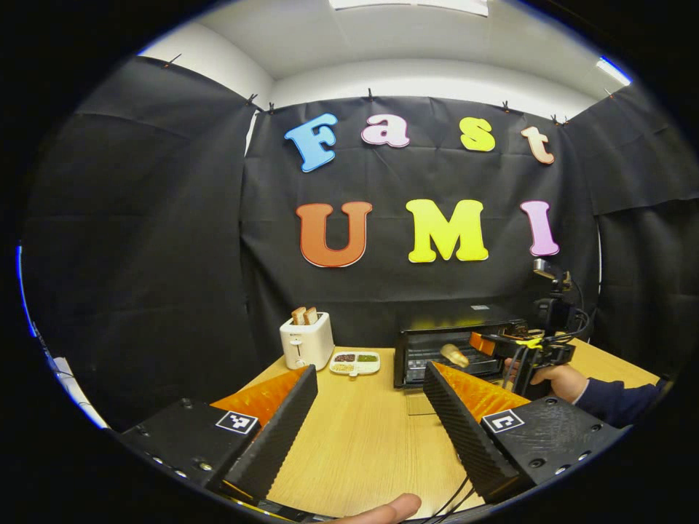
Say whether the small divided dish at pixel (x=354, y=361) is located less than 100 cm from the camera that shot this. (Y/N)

Y

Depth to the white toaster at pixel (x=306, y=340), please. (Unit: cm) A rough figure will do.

59

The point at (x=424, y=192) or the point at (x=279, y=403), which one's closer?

point at (x=279, y=403)

